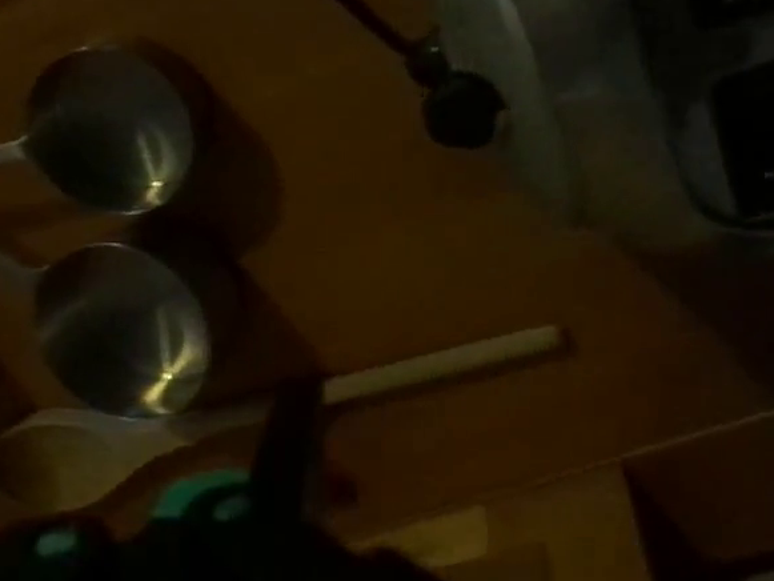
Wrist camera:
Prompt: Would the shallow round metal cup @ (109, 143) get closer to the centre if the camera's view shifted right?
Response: no

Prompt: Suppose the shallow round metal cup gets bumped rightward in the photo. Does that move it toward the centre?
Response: yes

